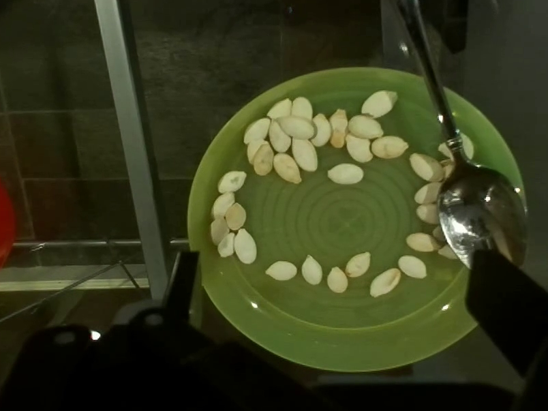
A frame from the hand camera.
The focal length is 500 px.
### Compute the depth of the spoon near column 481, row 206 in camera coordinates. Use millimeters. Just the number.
262

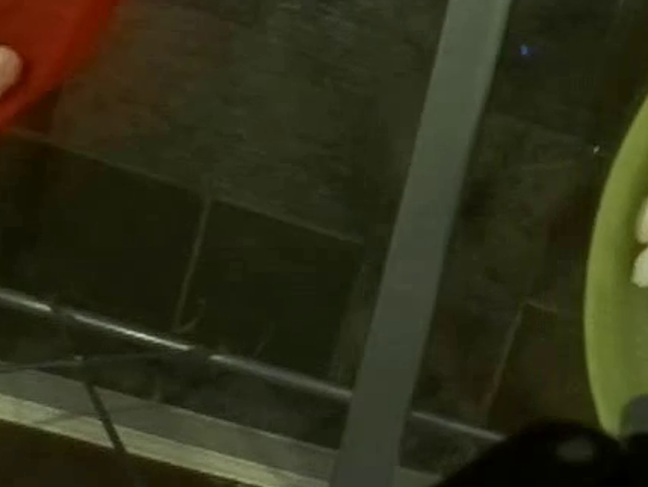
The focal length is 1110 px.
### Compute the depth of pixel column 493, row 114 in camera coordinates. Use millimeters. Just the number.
293

